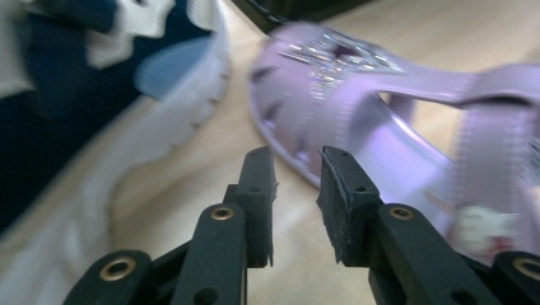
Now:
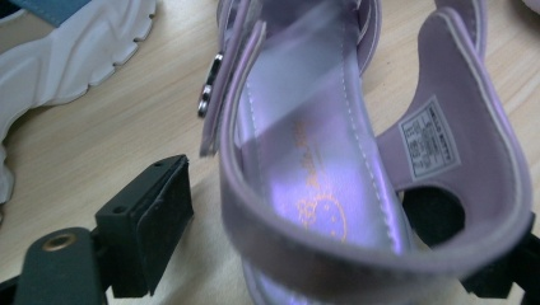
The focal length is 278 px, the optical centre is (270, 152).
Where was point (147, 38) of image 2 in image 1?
[223, 98]
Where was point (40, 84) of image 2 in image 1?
[141, 151]
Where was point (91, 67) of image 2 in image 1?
[178, 131]
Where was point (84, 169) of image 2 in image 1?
[174, 231]
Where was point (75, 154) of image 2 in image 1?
[164, 215]
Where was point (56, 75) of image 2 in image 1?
[153, 142]
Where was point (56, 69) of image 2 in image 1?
[155, 137]
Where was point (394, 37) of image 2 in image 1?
[441, 120]
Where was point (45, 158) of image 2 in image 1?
[137, 216]
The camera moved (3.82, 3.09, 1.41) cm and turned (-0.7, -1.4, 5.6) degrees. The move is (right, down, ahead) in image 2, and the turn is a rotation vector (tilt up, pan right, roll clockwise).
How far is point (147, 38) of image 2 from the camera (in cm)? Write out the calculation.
In image 1: (223, 98)
Lens distortion: small
Without the rotation = (223, 98) rotated by (0.7, 1.4, -5.6) degrees = (225, 99)
Parallax in x = 225 - 147 = 78 px
Pixels from centre = 225 - 270 = -45 px
Depth = (focal length · move right - pixels from centre · move ahead) / parallax = (278 · 3.82 - (-45) · 1.41) / 78 = (1061.96 - (-63.45)) / 78 = 1125.41 / 78 = 14.4 cm
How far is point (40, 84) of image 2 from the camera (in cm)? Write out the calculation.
In image 1: (141, 151)
Lens distortion: small
Without the rotation = (141, 151) rotated by (0.7, 1.4, -5.6) degrees = (150, 160)
Parallax in x = 150 - 40 = 110 px
Pixels from centre = 150 - 270 = -120 px
Depth = (focal length · move right - pixels from centre · move ahead) / parallax = (278 · 3.82 - (-120) · 1.41) / 110 = (1061.96 - (-169.2)) / 110 = 1231.16 / 110 = 11.2 cm
